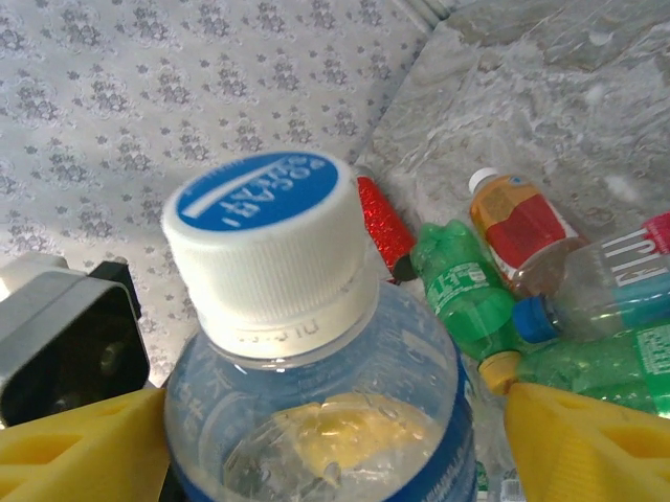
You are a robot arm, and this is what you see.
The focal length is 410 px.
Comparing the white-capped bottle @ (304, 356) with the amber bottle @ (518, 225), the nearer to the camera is the white-capped bottle.
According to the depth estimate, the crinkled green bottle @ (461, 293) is 302 mm from the camera.
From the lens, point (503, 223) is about 302 mm away.
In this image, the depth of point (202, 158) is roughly 633 mm.
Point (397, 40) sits 710 mm from the camera.
